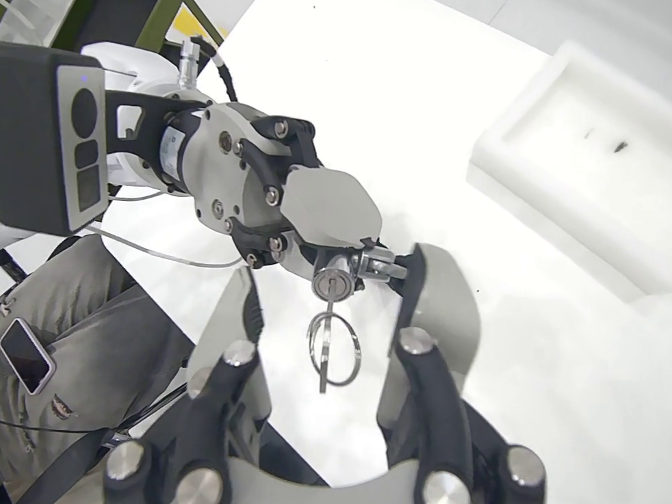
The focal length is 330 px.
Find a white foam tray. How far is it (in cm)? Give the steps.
Pixel: (607, 158)
Edge pixels: (567, 232), (666, 100)
Apparent span = √((666 − 567)² + (232 − 100)²) = 165 px
Physical span ≈ 16.8 cm
Distance = focal length × physical span / apparent span = 330 × 16.8 / 165 = 33.6 cm
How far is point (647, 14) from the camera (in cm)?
90.1
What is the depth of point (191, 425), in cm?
7.1
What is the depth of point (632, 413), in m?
0.33
